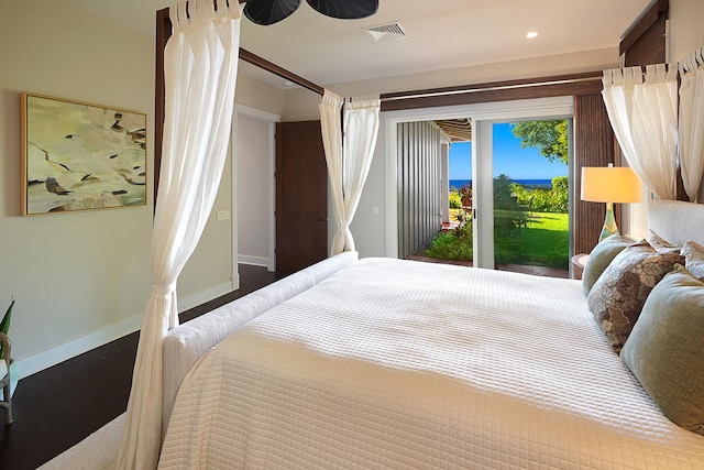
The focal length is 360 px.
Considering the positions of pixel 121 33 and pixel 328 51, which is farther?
pixel 328 51

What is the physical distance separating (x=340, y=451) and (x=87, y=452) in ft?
5.22

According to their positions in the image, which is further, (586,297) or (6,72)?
(6,72)

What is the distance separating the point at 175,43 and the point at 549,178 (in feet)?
13.3

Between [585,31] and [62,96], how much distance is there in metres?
4.50

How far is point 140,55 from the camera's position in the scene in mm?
3373

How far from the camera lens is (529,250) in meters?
4.45

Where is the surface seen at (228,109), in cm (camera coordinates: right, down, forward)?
(-59, -59, 172)

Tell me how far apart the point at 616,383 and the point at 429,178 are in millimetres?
6306

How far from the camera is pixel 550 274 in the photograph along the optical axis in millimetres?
4387

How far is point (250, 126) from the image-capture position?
6027mm

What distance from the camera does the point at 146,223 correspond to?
3.51 metres

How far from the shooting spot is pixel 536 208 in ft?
14.2

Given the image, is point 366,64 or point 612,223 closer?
point 612,223

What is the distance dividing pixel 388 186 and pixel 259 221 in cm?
263

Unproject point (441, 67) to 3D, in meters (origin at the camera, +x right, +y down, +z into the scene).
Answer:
(1.06, -1.98, 4.29)

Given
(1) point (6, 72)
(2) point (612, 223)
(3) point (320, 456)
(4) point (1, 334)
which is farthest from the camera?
(2) point (612, 223)

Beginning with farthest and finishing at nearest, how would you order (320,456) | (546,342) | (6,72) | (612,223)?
(612,223) > (6,72) > (546,342) > (320,456)

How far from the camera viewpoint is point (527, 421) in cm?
99

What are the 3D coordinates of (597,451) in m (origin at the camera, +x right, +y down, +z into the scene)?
(0.61, 0.54, 0.90)

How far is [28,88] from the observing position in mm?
2594

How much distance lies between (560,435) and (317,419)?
2.33 feet

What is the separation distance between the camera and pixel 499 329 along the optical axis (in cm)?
157
